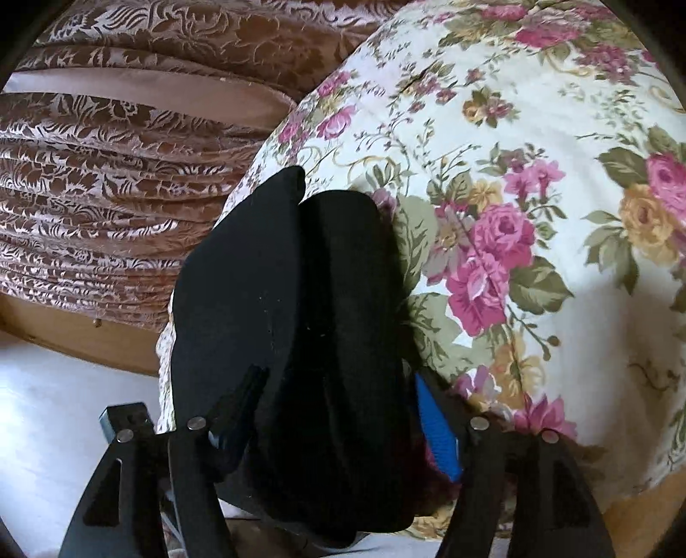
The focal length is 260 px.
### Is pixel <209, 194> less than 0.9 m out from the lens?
Yes.

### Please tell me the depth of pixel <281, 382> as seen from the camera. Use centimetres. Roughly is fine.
I'd say 10 cm.

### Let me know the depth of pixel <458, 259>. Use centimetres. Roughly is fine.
It's 11 cm away.

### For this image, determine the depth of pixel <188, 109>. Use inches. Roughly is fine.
It's about 13 in away.

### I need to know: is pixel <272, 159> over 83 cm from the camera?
No.

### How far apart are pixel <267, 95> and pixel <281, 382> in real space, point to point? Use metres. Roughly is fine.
About 0.48 m.

